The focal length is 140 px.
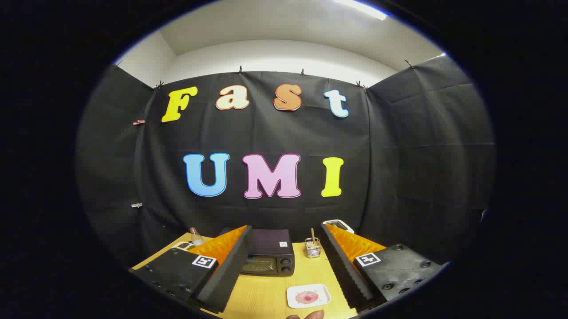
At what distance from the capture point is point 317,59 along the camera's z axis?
3.116 ft

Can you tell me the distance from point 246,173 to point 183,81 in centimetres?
100.5

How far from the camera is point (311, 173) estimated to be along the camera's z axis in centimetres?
87.2

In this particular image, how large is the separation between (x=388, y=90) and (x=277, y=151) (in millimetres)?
1086

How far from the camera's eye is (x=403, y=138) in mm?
761

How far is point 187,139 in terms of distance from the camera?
29.07 inches

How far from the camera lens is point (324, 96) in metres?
0.908

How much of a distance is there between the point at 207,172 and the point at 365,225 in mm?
1240

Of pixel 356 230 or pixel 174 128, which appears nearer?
pixel 174 128

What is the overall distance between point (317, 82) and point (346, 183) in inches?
34.36

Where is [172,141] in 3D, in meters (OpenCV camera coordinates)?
(-0.773, -0.154, 0.714)

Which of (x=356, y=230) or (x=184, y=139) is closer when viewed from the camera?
(x=184, y=139)

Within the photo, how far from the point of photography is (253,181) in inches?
31.85

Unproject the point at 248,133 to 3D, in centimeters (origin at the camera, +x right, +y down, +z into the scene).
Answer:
(-23.6, -19.3, 81.0)

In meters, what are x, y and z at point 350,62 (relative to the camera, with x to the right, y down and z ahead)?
(0.652, -1.196, 1.017)

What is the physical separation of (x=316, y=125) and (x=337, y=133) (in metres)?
0.162

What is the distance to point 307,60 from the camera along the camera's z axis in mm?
928

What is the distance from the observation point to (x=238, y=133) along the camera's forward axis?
80.0 centimetres

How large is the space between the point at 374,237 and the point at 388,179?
57.2 cm

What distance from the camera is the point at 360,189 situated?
94.5 cm
